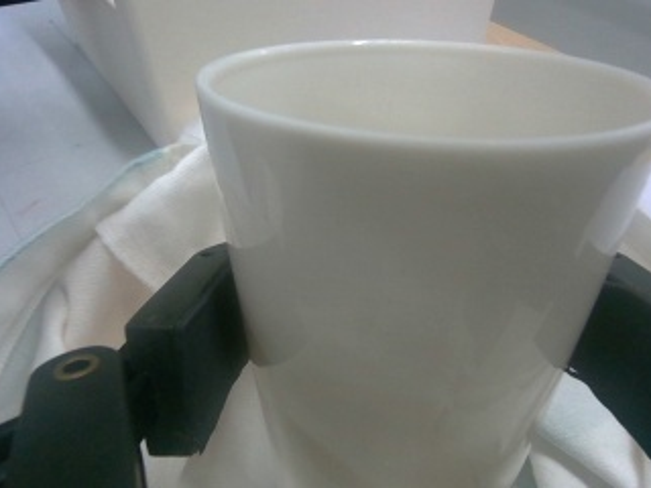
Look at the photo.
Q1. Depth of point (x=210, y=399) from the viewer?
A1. Approximately 0.076 metres.

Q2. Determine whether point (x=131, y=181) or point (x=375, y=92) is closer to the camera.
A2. Point (x=375, y=92).

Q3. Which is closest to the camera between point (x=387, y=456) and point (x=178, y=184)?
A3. Point (x=387, y=456).

